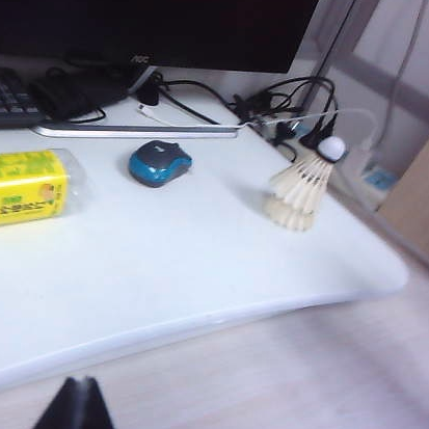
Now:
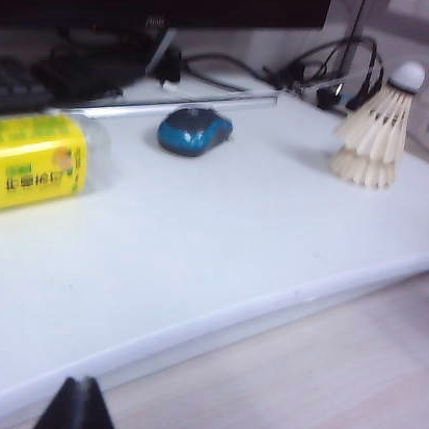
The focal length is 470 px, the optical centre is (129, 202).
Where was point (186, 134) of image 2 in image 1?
[151, 168]
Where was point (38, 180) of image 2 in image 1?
[26, 207]
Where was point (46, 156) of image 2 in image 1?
[33, 189]
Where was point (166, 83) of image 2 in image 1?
[145, 106]
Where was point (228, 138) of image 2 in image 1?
[186, 171]
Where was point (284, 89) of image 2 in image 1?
[245, 123]
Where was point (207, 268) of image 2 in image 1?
[146, 290]
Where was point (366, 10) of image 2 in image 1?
[334, 52]
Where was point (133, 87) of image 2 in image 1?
[116, 106]
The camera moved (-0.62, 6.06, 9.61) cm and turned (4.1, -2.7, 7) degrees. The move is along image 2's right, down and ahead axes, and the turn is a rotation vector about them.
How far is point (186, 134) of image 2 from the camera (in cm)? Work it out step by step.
Same point in image 1: (151, 168)
Lens distortion: small
With the camera's turn undone = (151, 168) rotated by (-4.1, 2.7, -7) degrees = (171, 198)
Shift in y = 198 - 134 = 64 px
Pixels from centre = 198 - 202 = -4 px
Depth = (focal length · move down - pixels from centre · move ahead) / shift = (470 · 6.06 - (-4) · 9.61) / 64 = (2848.2 - (-38.44)) / 64 = 2886.64 / 64 = 45.1 cm
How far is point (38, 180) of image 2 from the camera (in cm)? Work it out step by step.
Same point in image 1: (26, 207)
Lens distortion: small
With the camera's turn undone = (26, 207) rotated by (-4.1, 2.7, -7) degrees = (52, 252)
Shift in y = 252 - 180 = 72 px
Pixels from centre = 252 - 202 = 50 px
Depth = (focal length · move down - pixels from centre · move ahead) / shift = (470 · 6.06 - 50 · 9.61) / 72 = (2848.2 - 480.5) / 72 = 2367.7 / 72 = 32.9 cm
